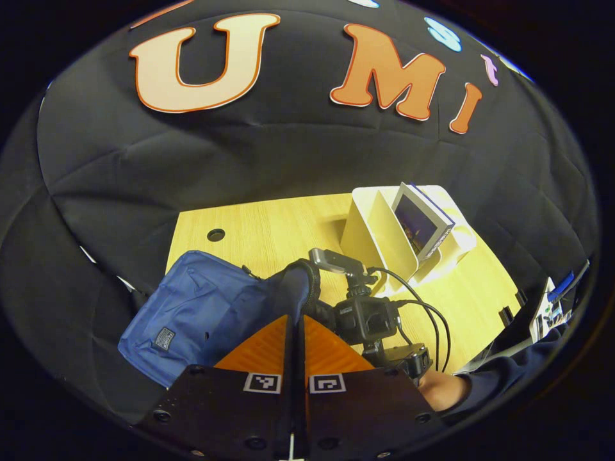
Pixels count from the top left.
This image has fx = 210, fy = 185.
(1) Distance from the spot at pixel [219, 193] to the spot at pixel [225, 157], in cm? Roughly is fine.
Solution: 16
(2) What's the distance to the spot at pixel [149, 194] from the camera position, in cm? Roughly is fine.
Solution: 49
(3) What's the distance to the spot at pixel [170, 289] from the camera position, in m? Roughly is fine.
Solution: 0.32
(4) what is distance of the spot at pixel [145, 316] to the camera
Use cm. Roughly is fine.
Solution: 26
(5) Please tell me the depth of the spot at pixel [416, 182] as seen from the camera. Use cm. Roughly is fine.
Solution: 77
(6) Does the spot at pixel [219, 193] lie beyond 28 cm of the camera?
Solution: Yep.
